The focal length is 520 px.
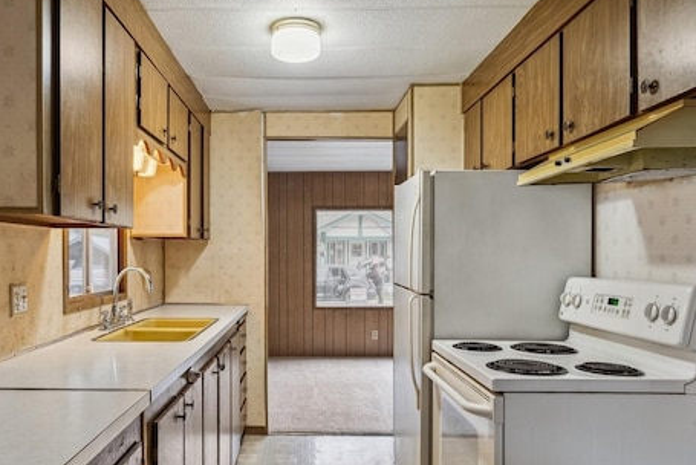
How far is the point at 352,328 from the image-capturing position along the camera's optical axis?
21.8 feet

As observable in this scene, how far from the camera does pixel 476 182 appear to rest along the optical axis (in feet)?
8.07

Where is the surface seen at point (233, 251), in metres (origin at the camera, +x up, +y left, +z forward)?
(-0.15, 0.87, 3.86)

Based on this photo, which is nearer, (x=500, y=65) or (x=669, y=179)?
(x=669, y=179)

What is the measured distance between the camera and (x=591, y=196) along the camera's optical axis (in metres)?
2.45

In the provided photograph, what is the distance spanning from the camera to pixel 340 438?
3714mm

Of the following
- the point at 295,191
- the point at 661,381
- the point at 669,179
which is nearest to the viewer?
the point at 661,381

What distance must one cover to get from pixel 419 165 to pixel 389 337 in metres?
3.59

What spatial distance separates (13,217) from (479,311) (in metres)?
1.91

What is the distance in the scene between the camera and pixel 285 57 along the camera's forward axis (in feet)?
8.28

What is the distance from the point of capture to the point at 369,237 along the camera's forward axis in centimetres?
681

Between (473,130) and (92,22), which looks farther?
(473,130)

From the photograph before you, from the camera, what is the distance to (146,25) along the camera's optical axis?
2335 mm

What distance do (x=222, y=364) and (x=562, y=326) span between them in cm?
160

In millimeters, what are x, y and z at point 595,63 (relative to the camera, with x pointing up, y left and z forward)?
(574, -839, 1947)

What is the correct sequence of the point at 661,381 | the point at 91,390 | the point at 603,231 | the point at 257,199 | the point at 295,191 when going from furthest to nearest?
the point at 295,191 > the point at 257,199 > the point at 603,231 > the point at 661,381 > the point at 91,390

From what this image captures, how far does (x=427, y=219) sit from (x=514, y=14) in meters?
1.00

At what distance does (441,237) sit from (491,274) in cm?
28

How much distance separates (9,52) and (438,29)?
1.92 meters

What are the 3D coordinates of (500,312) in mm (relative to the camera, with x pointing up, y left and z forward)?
(-368, -682, 2438)

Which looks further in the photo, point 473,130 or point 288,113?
point 288,113

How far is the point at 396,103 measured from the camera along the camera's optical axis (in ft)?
12.7

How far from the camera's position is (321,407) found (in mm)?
4430
